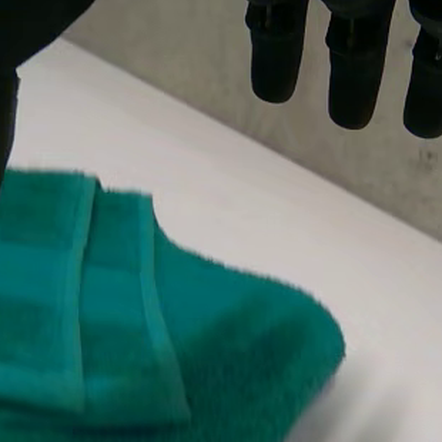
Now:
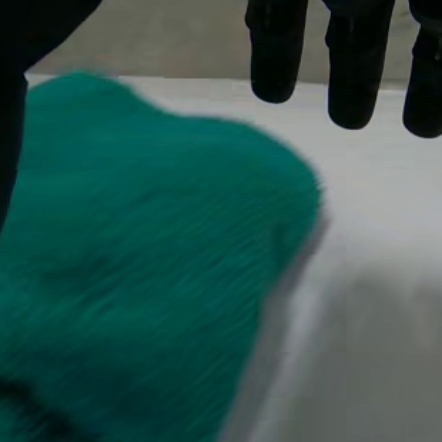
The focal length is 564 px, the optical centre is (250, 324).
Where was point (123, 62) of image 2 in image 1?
[145, 64]
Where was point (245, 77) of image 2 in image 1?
[256, 136]
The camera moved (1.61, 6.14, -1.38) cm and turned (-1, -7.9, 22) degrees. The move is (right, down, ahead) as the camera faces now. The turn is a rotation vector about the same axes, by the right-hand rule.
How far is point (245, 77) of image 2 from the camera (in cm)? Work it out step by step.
Match in image 1: (256, 136)
Lens distortion: small
Corrected for the turn = (256, 136) rotated by (1, 7.9, -22) degrees = (259, 122)
Parallax in y = 122 − 77 = 45 px
Pixels from centre = 122 − 324 = -202 px
Depth = (focal length × move down − pixels from centre × move ahead) ÷ parallax = (564 × 6.14 − (-202) × (-1.38)) ÷ 45 = (3462.96 − 278.76) ÷ 45 = 3184.2 ÷ 45 = 70.8 cm
